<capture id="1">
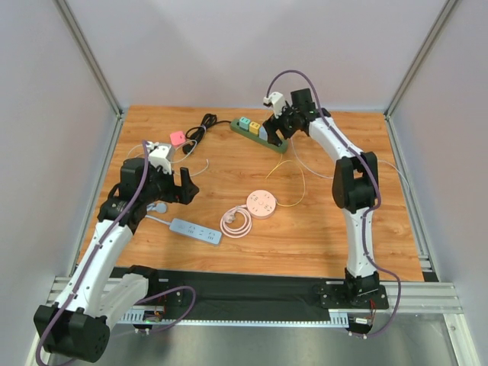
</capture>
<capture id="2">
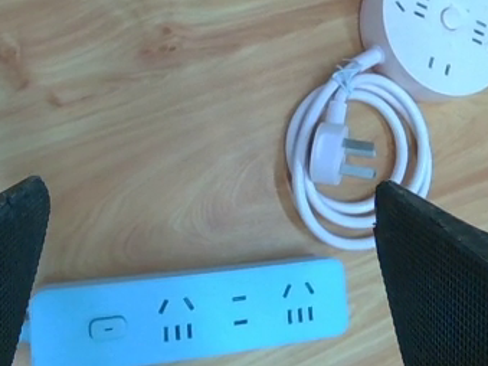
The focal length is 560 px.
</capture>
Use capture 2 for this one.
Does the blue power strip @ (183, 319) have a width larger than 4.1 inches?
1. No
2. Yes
1.
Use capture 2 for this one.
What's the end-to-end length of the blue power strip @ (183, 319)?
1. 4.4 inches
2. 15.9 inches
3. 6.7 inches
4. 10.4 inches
3.
